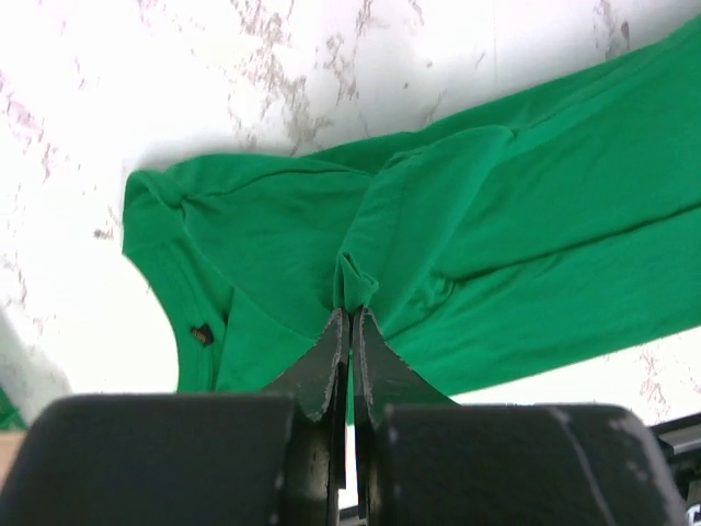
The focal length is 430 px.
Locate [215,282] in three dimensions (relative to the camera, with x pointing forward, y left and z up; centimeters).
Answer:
(31.1, 10.2, -1.3)

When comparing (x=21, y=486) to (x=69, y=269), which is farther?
(x=69, y=269)

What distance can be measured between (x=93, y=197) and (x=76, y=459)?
30.2 cm

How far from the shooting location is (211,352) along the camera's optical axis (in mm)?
325

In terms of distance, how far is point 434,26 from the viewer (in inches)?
11.85

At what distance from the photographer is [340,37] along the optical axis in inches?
11.42

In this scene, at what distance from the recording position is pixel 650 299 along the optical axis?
401 millimetres

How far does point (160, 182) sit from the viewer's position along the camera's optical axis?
282mm

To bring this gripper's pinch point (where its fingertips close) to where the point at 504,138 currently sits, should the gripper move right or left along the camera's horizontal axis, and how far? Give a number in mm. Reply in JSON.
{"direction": "right", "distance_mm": 95}

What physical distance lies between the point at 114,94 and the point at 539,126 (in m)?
0.293

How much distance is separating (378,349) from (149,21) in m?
0.271

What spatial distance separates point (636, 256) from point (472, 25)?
0.250 meters

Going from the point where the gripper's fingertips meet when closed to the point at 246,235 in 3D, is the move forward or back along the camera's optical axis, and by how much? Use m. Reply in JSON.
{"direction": "forward", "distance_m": 0.143}

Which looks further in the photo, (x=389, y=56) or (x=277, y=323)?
(x=277, y=323)

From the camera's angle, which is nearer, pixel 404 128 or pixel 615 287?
pixel 404 128

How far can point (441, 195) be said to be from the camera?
248mm

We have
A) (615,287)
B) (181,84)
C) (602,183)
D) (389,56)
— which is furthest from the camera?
(615,287)

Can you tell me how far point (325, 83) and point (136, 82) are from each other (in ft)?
0.401

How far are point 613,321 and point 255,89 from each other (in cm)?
37.0

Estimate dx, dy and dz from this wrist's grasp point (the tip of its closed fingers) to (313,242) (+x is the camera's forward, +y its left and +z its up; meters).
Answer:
(0.150, 0.028, 0.034)

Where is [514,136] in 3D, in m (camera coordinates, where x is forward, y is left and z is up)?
(0.308, -0.114, 0.092)

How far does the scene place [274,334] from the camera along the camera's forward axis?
32.9 centimetres

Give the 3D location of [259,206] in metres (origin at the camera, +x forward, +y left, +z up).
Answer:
(0.293, 0.067, 0.040)

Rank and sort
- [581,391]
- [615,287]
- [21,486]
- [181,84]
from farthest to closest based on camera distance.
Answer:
1. [581,391]
2. [615,287]
3. [181,84]
4. [21,486]

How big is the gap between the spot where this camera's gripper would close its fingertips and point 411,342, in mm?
219

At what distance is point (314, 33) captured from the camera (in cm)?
28.6

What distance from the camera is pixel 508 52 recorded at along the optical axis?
0.317m
